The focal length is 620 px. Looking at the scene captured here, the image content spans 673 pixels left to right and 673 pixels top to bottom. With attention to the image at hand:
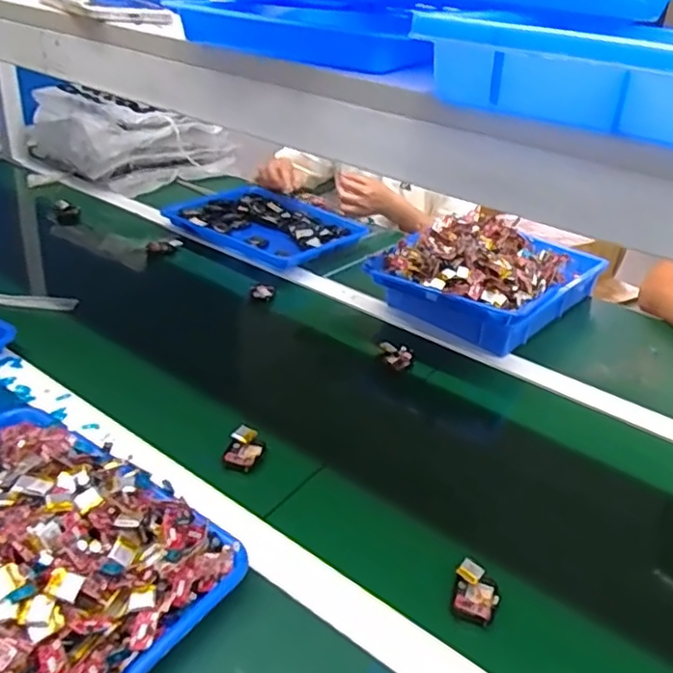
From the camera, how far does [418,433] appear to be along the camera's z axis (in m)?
0.95

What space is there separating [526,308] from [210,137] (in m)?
0.87

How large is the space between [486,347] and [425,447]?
0.634 feet

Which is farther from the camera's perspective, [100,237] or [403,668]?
[100,237]

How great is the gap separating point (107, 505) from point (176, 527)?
58 millimetres

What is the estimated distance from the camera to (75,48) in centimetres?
50.7

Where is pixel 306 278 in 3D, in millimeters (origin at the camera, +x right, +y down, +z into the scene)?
(-45, -97, 1015)

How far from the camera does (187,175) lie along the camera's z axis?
1.36m

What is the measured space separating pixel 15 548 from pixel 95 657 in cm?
9.7

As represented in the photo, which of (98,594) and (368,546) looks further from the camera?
(368,546)

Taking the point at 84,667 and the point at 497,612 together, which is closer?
the point at 84,667

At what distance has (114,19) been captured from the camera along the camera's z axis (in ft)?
1.56

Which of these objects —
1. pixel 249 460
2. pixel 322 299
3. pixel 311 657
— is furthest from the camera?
pixel 322 299

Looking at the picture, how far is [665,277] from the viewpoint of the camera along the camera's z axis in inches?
39.03

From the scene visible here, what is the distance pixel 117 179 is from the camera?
4.215 ft

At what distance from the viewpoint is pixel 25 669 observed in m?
0.46

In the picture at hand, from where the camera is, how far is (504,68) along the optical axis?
0.922ft

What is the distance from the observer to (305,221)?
3.724ft

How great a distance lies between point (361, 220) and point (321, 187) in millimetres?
284

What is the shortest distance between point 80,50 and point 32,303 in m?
0.50

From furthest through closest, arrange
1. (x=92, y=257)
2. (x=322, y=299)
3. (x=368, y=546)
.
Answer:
(x=92, y=257) → (x=322, y=299) → (x=368, y=546)

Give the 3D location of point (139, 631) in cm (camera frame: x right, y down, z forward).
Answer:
(-13.6, 20.6, 48.4)

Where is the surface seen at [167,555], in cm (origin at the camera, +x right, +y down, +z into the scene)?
(-13.1, 17.2, 53.7)
